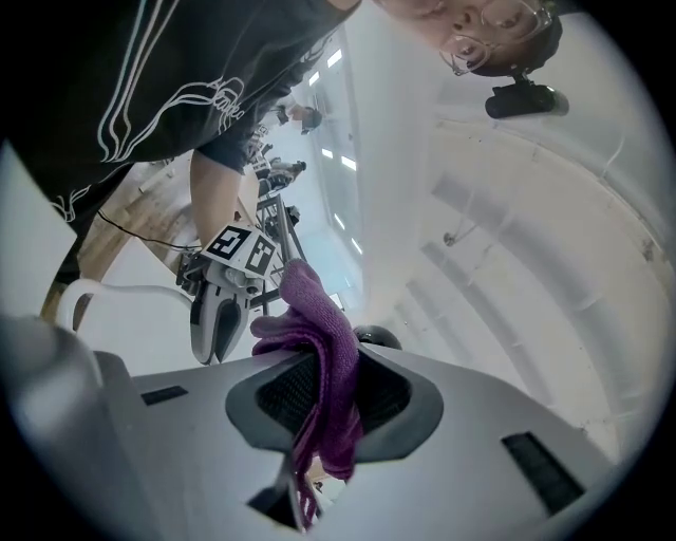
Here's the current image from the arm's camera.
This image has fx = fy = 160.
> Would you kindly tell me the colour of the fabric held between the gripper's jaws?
The fabric is purple.
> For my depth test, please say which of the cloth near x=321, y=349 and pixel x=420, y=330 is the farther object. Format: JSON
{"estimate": "pixel x=420, y=330"}
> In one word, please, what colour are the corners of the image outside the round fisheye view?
Black
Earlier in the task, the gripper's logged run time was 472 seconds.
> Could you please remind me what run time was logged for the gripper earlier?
472 seconds
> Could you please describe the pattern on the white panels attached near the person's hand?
Black-and-white square marker patterns
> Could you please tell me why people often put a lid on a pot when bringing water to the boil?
A lid traps heat, so the water boils faster and uses less energy.
